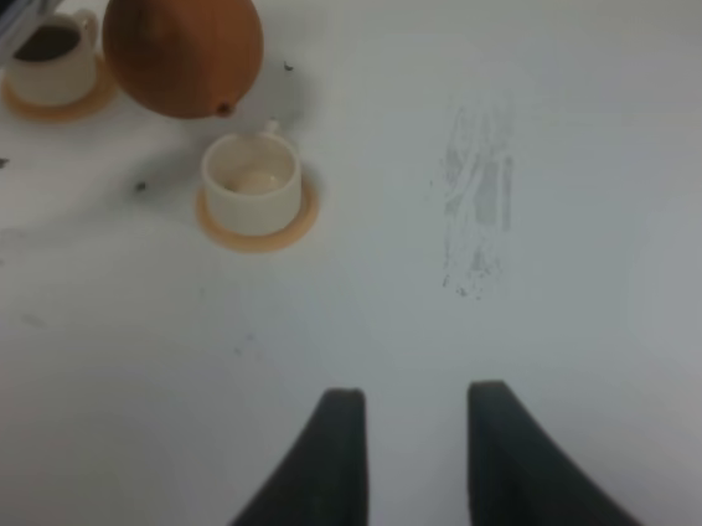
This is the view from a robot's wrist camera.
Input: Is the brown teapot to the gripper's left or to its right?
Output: Left, as far as I can tell.
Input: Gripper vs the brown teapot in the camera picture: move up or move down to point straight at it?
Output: That's a move up.
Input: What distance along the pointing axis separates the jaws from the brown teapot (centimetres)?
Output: It's 30.2 cm.
